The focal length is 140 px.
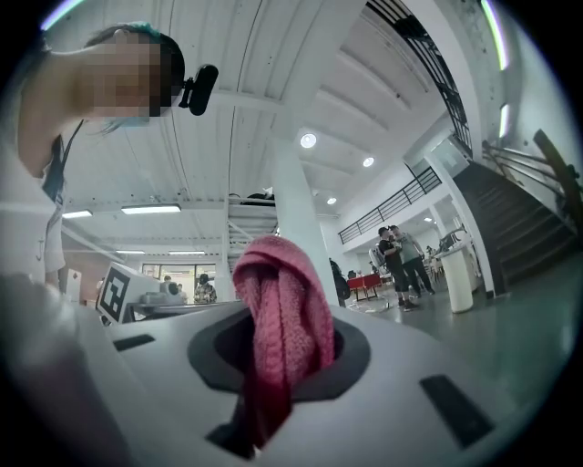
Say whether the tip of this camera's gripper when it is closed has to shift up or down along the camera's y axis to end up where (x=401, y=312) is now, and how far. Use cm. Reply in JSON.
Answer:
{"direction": "down", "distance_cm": 129.3}

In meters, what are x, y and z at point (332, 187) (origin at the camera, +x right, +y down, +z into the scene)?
(2.446, -2.530, 7.353)

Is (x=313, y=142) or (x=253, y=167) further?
(x=313, y=142)

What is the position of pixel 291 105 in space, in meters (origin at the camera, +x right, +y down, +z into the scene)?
(0.026, -1.316, 1.129)

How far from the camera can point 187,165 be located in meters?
1.627

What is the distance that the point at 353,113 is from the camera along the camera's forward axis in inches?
155.96

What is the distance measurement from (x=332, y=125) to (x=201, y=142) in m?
5.016

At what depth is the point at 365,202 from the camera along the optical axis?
6.508 metres

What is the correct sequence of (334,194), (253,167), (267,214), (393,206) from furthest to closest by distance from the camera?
(334,194)
(393,206)
(253,167)
(267,214)

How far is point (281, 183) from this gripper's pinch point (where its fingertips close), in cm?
109.9

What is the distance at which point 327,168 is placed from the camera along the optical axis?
6147mm

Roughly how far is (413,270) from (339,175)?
5804mm

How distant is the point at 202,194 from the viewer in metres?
2.226

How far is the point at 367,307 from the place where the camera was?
267.3 centimetres

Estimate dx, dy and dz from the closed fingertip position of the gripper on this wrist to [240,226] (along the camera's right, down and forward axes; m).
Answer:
(-0.547, -0.119, 1.417)

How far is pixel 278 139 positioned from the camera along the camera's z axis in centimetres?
139.2

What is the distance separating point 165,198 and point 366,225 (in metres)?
7.607

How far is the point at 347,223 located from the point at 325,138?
15.396 ft

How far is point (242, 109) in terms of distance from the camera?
117.5 centimetres

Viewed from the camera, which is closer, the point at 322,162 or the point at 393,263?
the point at 393,263

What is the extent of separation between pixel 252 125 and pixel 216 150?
0.603 m

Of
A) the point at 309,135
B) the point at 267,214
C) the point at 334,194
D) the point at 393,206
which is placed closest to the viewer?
the point at 267,214

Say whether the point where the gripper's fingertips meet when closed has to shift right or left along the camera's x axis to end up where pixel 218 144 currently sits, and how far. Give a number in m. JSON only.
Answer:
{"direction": "left", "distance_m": 0.900}

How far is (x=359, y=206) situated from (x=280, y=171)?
6957mm

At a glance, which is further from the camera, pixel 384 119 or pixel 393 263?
pixel 384 119

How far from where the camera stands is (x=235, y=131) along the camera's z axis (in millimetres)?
1393

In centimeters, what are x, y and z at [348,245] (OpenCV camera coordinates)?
(329.0, 73.8, 719.5)
